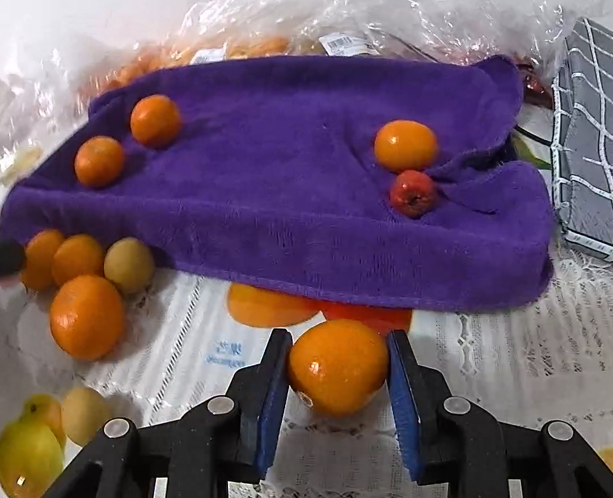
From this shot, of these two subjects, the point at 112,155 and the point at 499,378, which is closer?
the point at 499,378

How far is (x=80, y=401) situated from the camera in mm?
107

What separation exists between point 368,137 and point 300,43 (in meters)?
0.17

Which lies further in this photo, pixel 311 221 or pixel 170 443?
pixel 311 221

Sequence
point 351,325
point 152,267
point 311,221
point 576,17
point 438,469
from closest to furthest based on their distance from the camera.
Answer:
1. point 438,469
2. point 351,325
3. point 311,221
4. point 152,267
5. point 576,17

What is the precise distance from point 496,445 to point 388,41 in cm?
32.8

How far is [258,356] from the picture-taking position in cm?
13.6

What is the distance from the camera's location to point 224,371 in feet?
0.44

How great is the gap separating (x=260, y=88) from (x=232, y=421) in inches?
11.41

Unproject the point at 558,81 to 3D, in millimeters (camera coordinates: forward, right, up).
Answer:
(213, 210, 145)

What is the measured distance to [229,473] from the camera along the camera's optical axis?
0.07m

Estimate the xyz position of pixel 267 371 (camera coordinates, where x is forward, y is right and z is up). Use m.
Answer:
(0.093, -0.011, -0.034)

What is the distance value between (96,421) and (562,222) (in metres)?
0.23

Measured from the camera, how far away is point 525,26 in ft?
0.69

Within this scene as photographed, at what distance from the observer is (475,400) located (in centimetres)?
10.9

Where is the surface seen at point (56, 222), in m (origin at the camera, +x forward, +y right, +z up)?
(0.182, -0.161, 0.017)

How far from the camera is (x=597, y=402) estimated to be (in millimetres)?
94

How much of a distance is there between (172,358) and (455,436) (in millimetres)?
118

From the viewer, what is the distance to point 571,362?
4.31 inches

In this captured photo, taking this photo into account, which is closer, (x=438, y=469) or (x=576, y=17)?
(x=438, y=469)

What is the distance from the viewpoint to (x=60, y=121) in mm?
340

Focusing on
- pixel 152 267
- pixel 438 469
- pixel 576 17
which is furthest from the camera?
pixel 576 17

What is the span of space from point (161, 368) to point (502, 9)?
1.176 feet
